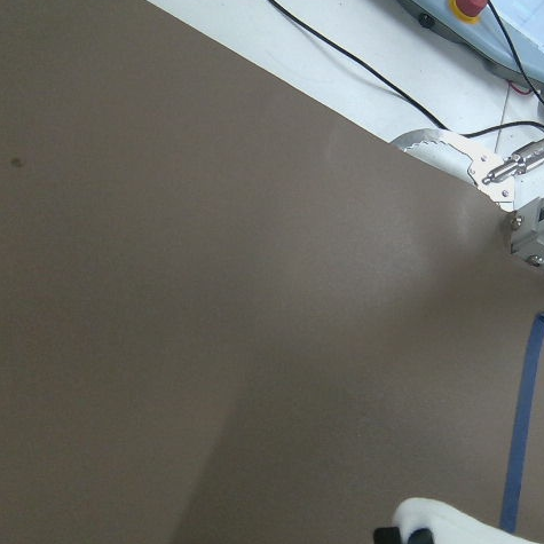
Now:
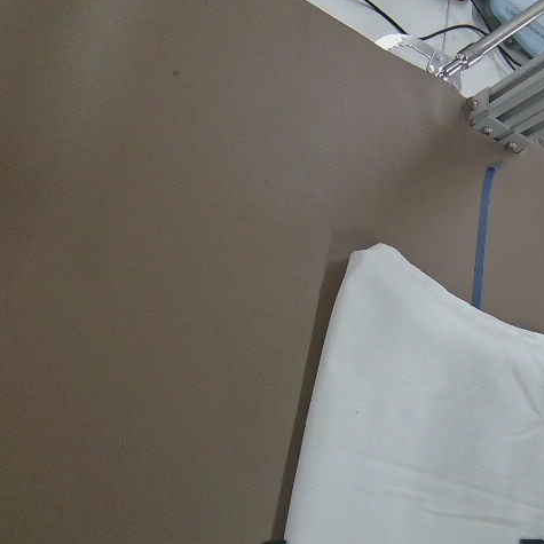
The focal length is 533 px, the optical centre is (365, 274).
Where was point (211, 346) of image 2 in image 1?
out of view
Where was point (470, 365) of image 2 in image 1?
out of view
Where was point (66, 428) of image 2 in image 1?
out of view
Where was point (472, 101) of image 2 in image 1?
[515, 217]
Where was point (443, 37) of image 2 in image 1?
[498, 134]
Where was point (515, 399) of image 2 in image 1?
out of view
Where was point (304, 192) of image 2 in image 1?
[204, 355]
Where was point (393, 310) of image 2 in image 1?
out of view
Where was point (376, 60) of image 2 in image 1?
[368, 156]
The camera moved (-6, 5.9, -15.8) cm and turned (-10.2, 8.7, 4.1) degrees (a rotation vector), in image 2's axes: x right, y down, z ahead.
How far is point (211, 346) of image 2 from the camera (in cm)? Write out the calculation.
In image 1: out of view, so can't triangulate
Depth ≈ 32.0 cm
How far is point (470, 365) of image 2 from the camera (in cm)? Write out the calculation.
In image 1: out of view, so can't triangulate
Depth ≈ 41.9 cm
